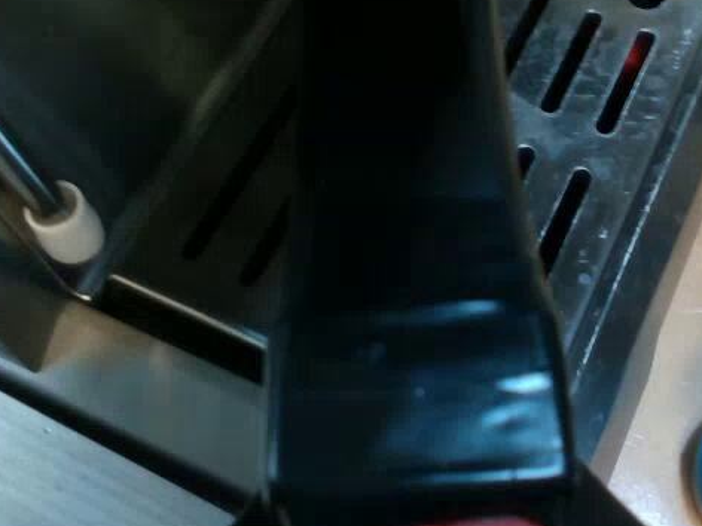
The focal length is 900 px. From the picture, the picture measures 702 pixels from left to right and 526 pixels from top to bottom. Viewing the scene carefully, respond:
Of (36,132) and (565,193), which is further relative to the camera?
(565,193)

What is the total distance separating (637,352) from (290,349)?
0.162 metres

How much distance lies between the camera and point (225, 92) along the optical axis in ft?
0.830

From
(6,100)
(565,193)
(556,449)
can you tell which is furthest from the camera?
(565,193)

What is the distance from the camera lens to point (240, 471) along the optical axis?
212 mm

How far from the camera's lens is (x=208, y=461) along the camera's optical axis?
8.40 inches

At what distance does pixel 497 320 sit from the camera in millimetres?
84

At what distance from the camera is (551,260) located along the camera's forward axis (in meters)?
0.229

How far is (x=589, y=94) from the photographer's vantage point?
0.809ft

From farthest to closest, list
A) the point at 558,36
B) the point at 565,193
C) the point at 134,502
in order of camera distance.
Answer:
1. the point at 558,36
2. the point at 565,193
3. the point at 134,502

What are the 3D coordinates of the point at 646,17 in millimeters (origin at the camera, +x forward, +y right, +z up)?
(257, 84, 70)

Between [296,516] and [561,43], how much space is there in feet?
0.681

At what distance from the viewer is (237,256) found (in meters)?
0.229

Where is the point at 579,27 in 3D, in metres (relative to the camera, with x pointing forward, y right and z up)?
(0.258, 0.065, 0.068)

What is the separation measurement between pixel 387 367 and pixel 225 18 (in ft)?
0.601

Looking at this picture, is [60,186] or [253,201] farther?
[253,201]

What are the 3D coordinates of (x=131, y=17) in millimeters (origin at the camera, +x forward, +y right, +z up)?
(210, -49, 56)

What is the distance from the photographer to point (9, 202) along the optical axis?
194 millimetres

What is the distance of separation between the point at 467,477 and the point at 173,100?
179mm

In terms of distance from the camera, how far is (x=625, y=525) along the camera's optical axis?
3.18 inches
